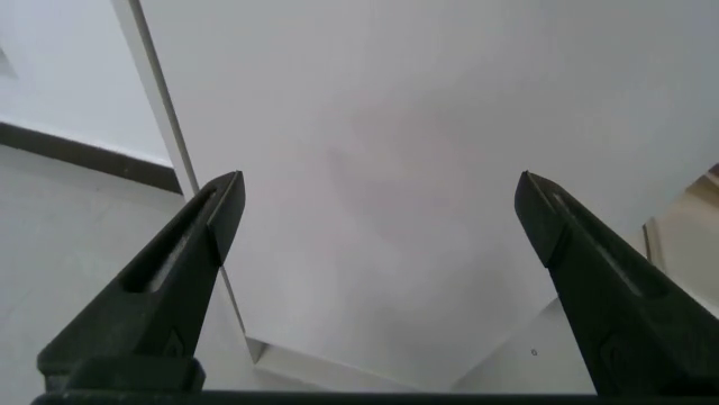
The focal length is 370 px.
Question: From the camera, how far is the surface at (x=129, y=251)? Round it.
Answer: I'd say 25 inches.

